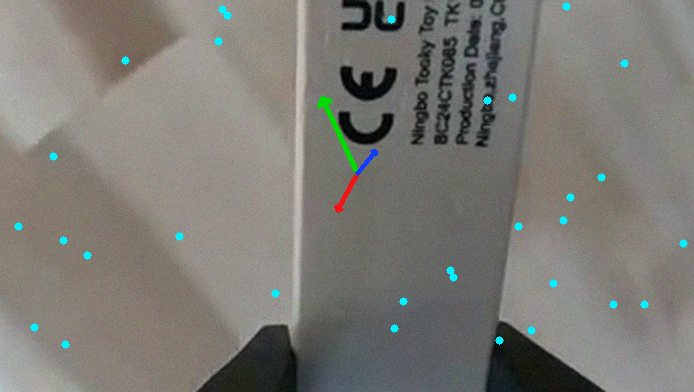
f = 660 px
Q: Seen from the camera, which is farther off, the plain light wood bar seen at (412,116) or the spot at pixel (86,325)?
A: The spot at pixel (86,325).
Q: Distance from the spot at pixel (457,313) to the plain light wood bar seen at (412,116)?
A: 2.7 cm.
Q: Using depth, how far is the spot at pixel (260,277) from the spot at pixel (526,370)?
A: 7.6 cm.
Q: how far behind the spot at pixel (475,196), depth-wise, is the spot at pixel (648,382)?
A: 7.5 cm.
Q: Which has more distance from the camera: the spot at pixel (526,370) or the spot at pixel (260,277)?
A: The spot at pixel (260,277).
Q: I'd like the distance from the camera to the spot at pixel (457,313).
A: 8.6 cm.
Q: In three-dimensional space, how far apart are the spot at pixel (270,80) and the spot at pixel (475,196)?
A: 6.9 cm.
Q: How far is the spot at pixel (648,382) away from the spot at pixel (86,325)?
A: 13.5 cm.
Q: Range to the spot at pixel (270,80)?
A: 13.8 cm.
